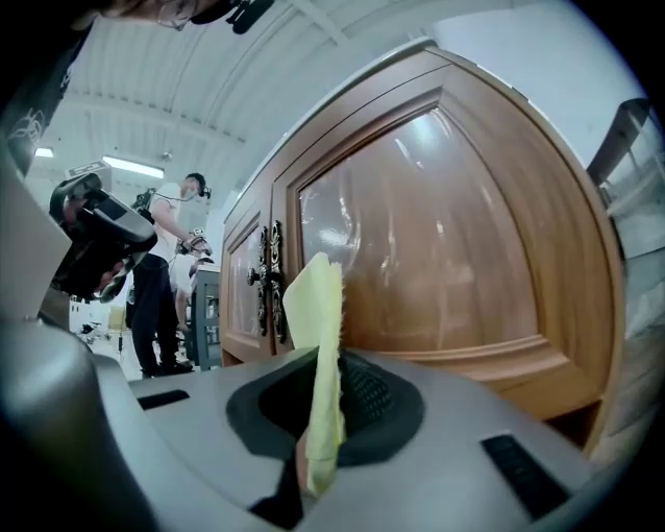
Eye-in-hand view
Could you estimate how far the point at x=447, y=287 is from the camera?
7.7 cm
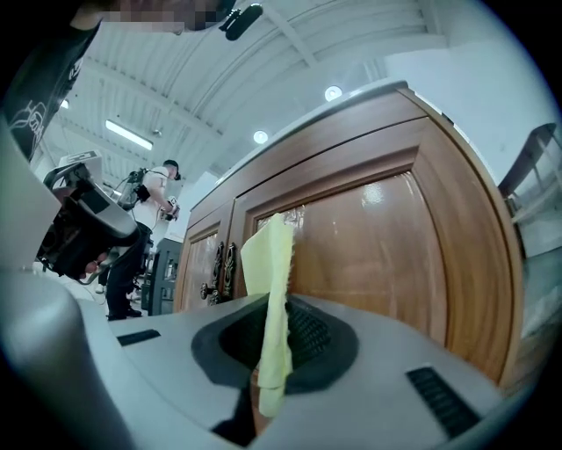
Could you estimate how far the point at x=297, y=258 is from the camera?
11.6 cm
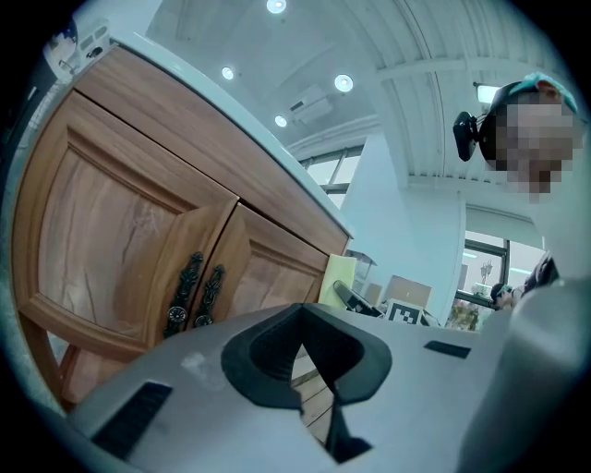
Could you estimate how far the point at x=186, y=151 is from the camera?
11.1 cm
